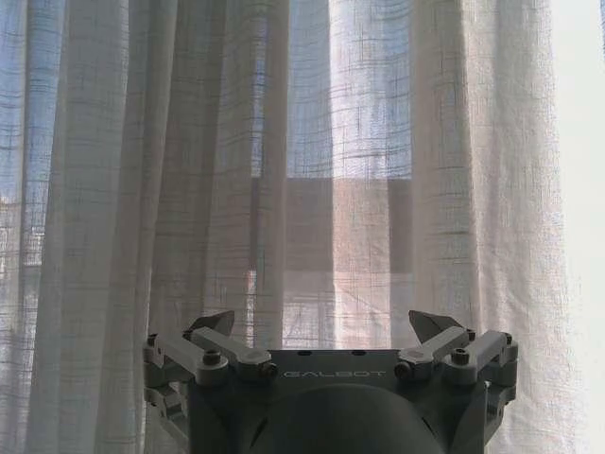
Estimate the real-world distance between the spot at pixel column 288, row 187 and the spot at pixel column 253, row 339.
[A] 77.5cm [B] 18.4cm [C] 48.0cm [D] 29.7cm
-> [B]
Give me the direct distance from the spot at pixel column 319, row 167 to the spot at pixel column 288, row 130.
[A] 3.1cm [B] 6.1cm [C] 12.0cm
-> [B]
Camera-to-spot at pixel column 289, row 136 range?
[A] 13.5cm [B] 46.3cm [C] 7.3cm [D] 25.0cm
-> [B]
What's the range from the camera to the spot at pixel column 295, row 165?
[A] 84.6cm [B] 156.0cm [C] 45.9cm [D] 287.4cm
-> [C]
